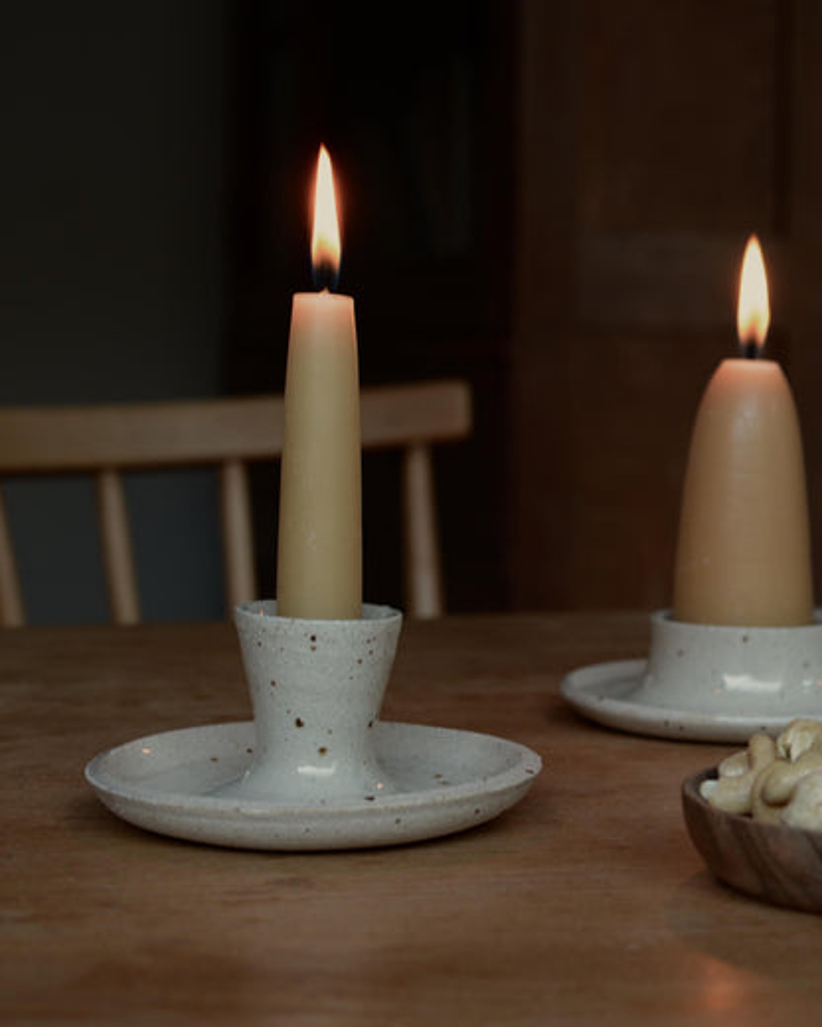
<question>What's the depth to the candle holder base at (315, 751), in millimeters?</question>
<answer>I'd say 629 mm.</answer>
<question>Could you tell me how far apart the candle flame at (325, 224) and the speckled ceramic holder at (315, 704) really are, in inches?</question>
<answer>It comes to 5.7 in.</answer>
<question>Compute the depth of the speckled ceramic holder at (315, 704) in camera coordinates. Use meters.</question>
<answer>Around 0.628 m.</answer>
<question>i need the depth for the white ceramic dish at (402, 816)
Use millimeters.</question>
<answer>I'd estimate 592 mm.</answer>
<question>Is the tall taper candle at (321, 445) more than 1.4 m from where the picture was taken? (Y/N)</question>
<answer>N</answer>
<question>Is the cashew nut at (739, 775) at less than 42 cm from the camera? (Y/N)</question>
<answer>N</answer>
